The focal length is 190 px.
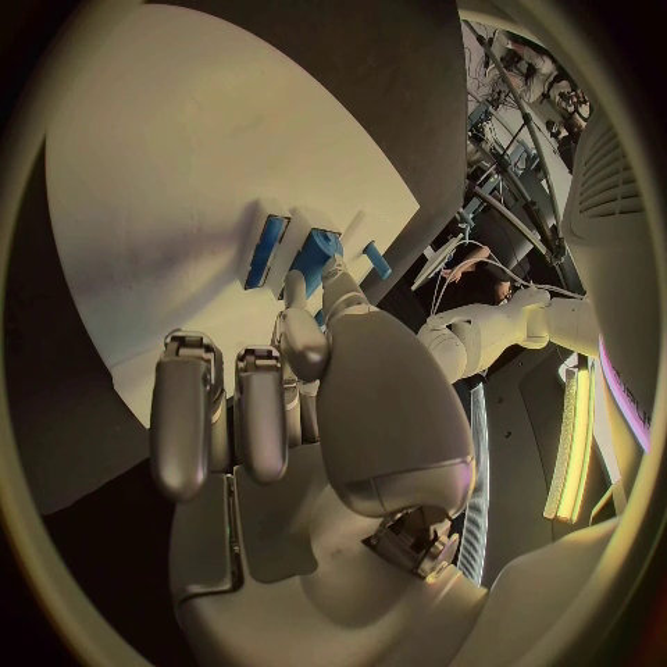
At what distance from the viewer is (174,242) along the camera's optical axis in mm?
78

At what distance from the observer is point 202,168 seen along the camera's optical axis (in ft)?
0.209

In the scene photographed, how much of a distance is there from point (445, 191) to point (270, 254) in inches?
14.93

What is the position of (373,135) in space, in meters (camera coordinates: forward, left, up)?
(0.113, -0.035, 0.124)

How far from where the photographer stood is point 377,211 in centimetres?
20.2

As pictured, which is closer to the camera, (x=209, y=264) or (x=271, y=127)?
(x=271, y=127)

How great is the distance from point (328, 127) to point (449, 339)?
30.8cm

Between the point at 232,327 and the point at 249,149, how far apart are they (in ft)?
0.465

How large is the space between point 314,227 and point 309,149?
4.4 centimetres

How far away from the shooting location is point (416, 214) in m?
0.289

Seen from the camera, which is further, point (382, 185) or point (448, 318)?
point (448, 318)

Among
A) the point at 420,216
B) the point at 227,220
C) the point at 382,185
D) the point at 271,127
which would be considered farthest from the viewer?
the point at 420,216

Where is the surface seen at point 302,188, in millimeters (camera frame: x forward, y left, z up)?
(115, 18, 81)

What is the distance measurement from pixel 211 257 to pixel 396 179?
0.196 m

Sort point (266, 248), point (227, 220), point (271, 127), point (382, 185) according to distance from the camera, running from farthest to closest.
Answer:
point (382, 185), point (266, 248), point (227, 220), point (271, 127)

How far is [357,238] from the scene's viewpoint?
0.710ft

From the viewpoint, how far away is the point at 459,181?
30.3 cm

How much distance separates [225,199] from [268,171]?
2.8 centimetres

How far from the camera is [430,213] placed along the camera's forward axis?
338 millimetres

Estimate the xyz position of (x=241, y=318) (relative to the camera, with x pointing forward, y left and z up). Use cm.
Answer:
(18.0, 9.0, 1.2)

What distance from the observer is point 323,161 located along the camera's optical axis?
10.8 centimetres

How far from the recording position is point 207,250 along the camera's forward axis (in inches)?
3.89
